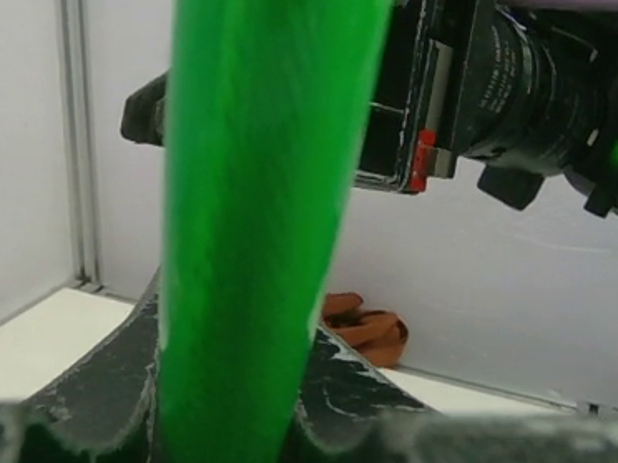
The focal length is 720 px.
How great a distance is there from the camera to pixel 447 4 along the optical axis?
235mm

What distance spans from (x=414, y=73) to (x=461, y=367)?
2.191ft

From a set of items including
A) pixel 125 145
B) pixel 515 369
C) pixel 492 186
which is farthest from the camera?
pixel 125 145

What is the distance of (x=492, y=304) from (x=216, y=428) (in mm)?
769

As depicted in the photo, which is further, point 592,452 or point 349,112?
point 349,112

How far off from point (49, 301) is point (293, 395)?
0.88 m

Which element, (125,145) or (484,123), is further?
(125,145)

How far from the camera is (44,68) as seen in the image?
0.85m

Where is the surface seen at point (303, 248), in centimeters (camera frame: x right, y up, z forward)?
(-0.1, -0.1, 6.2)

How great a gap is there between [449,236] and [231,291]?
755mm

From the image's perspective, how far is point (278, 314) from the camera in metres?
0.07

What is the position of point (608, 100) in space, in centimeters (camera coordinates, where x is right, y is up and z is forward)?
(12.5, 5.6, 31.2)

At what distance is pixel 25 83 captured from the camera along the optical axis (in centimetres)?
83.0

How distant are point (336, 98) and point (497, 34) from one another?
0.22 meters

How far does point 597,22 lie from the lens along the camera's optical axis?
0.959 ft

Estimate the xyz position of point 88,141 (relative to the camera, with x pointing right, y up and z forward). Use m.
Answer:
(-0.295, 0.119, 0.929)

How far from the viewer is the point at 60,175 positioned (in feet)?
3.02

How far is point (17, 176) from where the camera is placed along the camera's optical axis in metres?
0.85

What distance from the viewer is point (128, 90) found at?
885mm

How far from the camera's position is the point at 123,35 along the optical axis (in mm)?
860

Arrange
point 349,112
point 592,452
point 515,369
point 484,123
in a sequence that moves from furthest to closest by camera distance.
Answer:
point 515,369 > point 484,123 > point 349,112 > point 592,452

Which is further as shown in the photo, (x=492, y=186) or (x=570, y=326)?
(x=570, y=326)

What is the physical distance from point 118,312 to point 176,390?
0.83 metres
